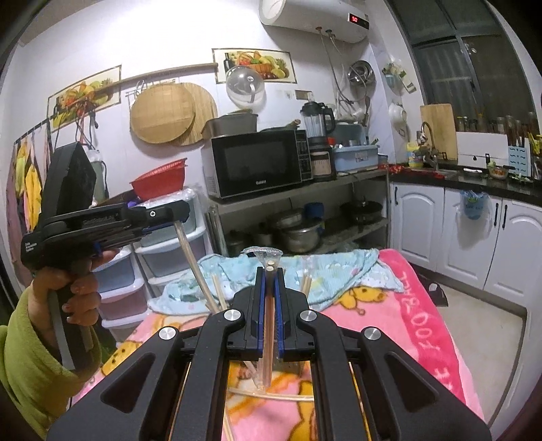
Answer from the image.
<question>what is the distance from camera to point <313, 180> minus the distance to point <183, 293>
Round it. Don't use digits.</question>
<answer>Nineteen inches</answer>
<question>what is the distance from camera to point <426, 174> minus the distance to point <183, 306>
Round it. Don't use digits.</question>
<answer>Seventeen inches</answer>
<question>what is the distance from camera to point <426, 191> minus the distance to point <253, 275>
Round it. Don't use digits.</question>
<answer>Seventeen inches</answer>
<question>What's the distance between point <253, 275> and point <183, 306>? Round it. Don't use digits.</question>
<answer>Nine inches</answer>
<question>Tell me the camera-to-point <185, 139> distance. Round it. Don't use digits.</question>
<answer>Forty inches</answer>
